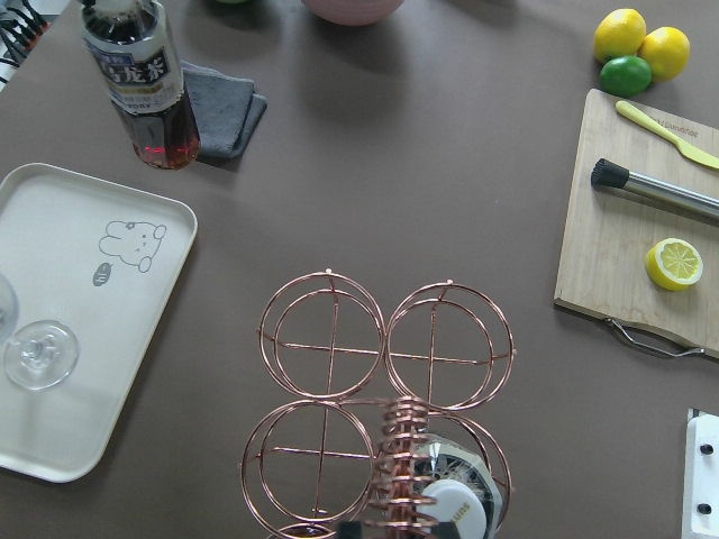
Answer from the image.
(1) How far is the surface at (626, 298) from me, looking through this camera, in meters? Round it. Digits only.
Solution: 0.61
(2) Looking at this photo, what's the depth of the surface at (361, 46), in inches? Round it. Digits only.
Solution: 29
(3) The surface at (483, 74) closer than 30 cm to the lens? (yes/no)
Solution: no
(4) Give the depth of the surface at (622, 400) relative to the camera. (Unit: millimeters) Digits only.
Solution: 570
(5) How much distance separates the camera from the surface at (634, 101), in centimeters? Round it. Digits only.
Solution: 74
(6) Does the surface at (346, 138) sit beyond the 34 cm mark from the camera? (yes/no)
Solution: yes
